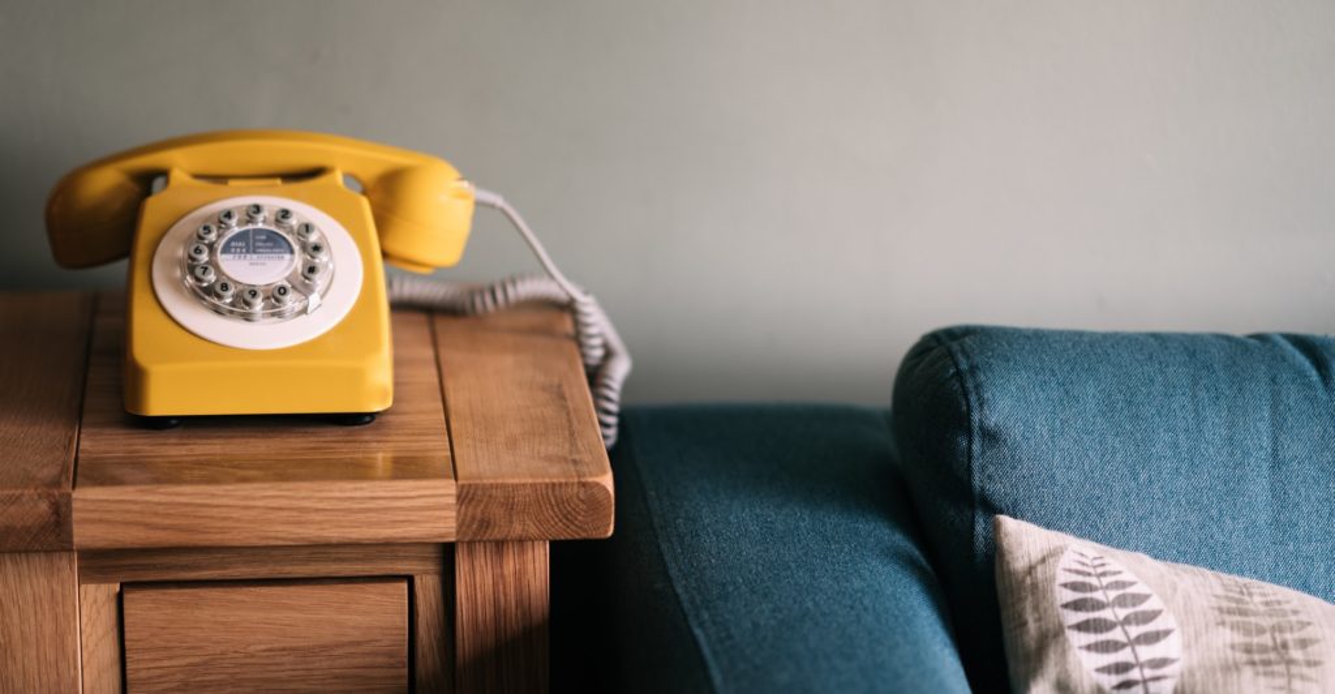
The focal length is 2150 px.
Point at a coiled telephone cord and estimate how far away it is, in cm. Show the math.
Position in the image: (536, 290)
Opposite edges: (391, 277), (629, 372)
Size in the image = sqrt((629 - 391)^2 + (372 - 277)^2) = 256 px
Actual size: about 14.0 cm
Depth = focal length * actual size / size in the image = 2150 * 14.0 / 256 = 117.6 cm
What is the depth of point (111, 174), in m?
1.062
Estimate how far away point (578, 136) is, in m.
1.238
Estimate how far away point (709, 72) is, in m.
1.236
